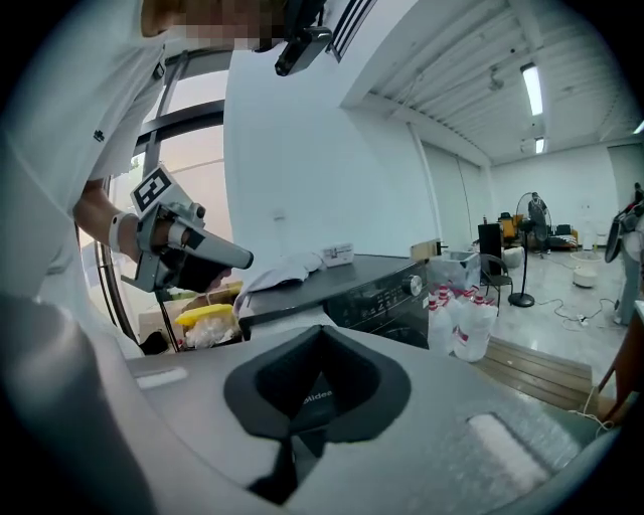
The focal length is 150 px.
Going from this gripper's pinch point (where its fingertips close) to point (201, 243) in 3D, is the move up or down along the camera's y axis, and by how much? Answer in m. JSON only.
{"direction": "up", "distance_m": 0.064}

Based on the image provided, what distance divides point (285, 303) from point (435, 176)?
2.868m

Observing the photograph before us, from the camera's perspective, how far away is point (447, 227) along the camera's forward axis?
81.15 inches

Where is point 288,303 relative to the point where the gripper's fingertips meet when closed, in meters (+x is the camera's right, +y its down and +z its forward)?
(-0.070, 0.065, 0.237)

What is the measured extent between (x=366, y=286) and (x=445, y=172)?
311.7 centimetres

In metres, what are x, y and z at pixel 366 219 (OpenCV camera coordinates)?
(0.431, -0.316, 1.379)

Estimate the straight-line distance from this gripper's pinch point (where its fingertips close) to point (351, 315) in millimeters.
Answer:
279

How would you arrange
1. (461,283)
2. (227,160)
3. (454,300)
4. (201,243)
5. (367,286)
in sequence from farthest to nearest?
(461,283), (227,160), (454,300), (367,286), (201,243)

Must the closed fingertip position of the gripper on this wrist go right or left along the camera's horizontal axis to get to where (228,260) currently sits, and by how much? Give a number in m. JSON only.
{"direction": "left", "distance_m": 0.103}

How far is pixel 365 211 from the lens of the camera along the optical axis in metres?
1.374

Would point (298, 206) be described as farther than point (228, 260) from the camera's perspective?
Yes

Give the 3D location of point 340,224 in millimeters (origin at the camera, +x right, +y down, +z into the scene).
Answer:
(171, -248, 1300)

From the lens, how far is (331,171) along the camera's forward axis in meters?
1.259

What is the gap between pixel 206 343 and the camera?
666mm

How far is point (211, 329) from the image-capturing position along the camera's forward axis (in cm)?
70.7

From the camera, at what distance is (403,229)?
60.06 inches

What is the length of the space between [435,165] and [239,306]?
3.134 metres

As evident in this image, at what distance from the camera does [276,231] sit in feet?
3.751

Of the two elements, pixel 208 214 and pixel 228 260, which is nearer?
pixel 228 260

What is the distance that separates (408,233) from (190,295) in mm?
2345

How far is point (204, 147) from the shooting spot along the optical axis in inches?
46.61

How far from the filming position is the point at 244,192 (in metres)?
1.053

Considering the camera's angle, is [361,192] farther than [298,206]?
Yes

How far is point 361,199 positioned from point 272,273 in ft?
3.834

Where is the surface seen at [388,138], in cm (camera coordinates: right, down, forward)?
(81.0, -137.3, 146.9)

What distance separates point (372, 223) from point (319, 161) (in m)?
0.755

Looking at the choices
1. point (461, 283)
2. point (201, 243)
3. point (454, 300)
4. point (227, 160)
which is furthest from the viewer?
point (461, 283)
